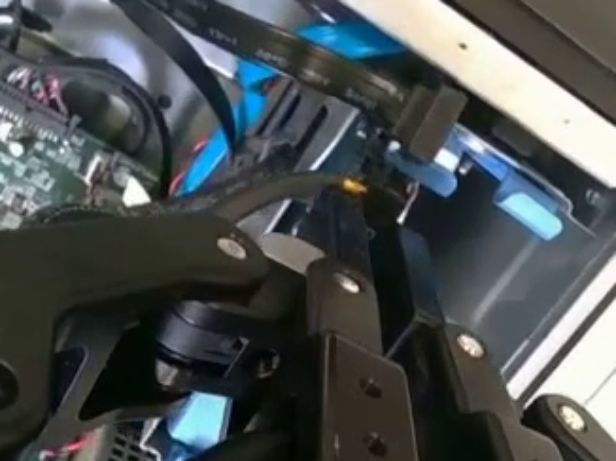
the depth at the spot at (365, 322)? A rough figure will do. Its depth is about 115 millimetres.
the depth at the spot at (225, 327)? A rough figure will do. Its depth is about 107 millimetres.
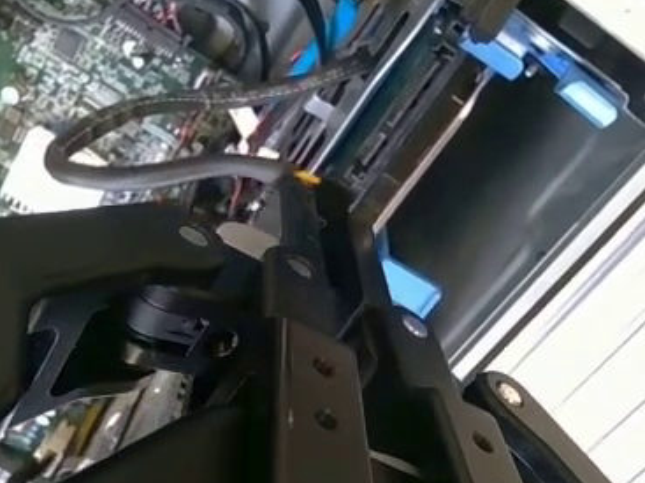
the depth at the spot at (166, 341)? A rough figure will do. Its depth is about 106 millimetres.
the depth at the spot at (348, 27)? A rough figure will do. Its depth is about 222 millimetres.
